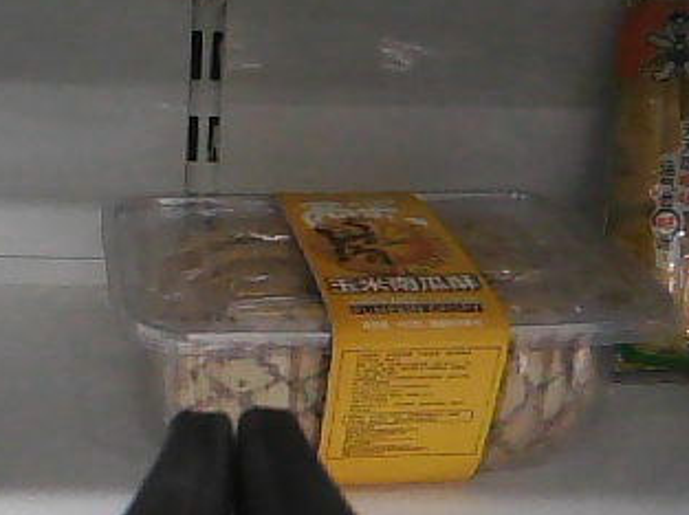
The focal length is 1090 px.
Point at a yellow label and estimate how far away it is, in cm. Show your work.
Position in the image: (417, 313)
Edge pixels: (333, 343), (505, 316)
Apparent size = √((505 − 333)² + (343 − 316)²) = 174 px
Actual size ≈ 7.4 cm
Distance = focal length × actual size / apparent size = 1090 × 7.4 / 174 = 46.4 cm
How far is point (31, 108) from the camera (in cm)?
61.5
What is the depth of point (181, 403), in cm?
45.3
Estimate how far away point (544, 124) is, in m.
0.633
